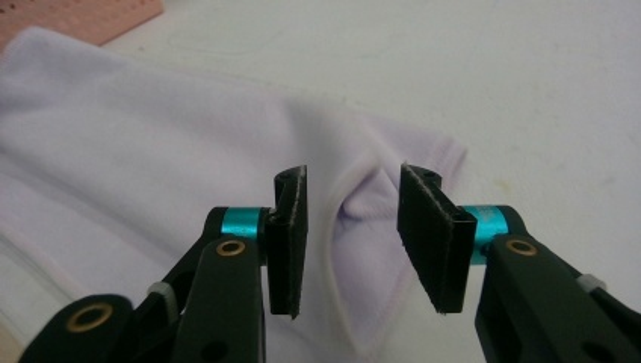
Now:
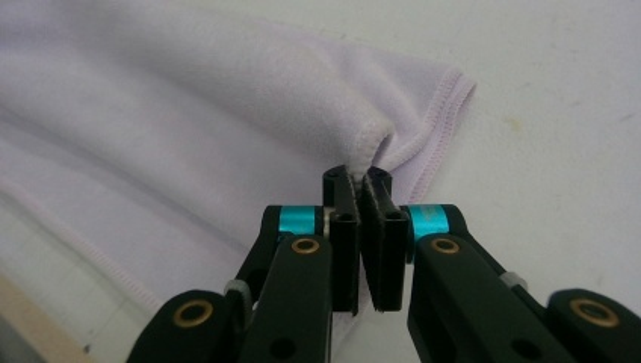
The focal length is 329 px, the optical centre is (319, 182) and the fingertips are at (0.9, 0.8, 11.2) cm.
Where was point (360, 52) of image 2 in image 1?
[359, 116]
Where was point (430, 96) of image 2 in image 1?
[424, 162]
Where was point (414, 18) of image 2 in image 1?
[409, 84]
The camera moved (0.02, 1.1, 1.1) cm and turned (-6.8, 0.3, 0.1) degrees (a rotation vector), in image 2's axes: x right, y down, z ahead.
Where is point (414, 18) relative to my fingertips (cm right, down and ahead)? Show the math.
Same point in image 1: (409, 84)
Lens distortion: small
With the camera's turn undone = (409, 84) rotated by (6.8, -0.3, -0.1) degrees = (411, 40)
Shift in y = 40 - 18 = 22 px
Pixels from centre = 40 - 182 = -142 px
Depth = (focal length * move down - pixels from centre * move ahead) / shift = (329 * 1.1 - (-142) * 1.1) / 22 = (361.9 - (-156.2)) / 22 = 518.1 / 22 = 23.6 cm
Right of the camera = (x - centre x) * depth / focal length = (414 - 319) * 23.6 / 329 = 6.8 cm
Down from the camera = (y - centre y) * depth / focal length = (18 - 182) * 23.6 / 329 = -11.8 cm
From the fingertips = (right, down, depth) - fingertips = (6.8, -11.8, 23.6) - (0.9, 0.8, 11.2) = (5.9, -12.6, 12.4) cm
Between the fingers? no
